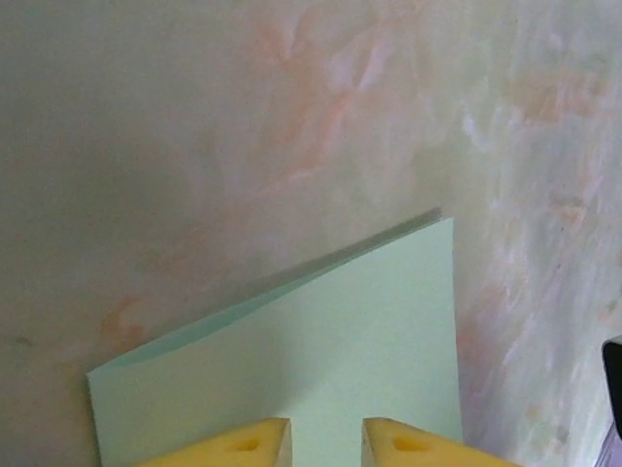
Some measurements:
### Between the surface at column 331, row 199 and the surface at column 409, row 284, which is further from where the shot was taken? Tell me briefly.
the surface at column 409, row 284

### Please identify which of the surface at column 36, row 344 and the surface at column 544, row 165 is nearest the camera. Answer in a sentence.
The nearer one is the surface at column 36, row 344.

### Could you estimate how far the surface at column 463, row 451 is from the camera? Roughly is fine. Tell me briefly.
Estimated at 7 cm.

### Is it the surface at column 328, row 395 or the surface at column 543, row 240 that's farther from the camera? Answer in a sentence.
The surface at column 543, row 240 is more distant.

